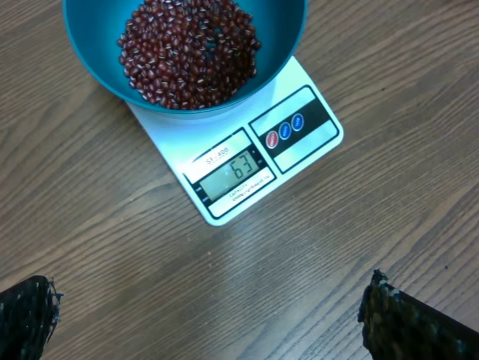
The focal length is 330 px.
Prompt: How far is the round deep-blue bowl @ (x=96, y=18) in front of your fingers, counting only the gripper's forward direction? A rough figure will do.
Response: Approximately 21 cm.

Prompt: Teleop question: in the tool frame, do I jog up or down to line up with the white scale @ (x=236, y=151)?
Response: Down.

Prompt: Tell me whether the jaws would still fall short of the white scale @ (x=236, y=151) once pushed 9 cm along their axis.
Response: Yes.

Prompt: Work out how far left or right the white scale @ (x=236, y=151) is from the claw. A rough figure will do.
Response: Right 2 cm.

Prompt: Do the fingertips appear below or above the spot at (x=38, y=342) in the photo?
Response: Above.

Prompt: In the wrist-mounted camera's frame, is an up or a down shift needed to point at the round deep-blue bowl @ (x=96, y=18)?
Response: Up.

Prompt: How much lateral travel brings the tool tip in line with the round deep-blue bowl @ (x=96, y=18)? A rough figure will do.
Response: Left 9 cm.

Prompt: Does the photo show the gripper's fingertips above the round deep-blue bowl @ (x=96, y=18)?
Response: No.

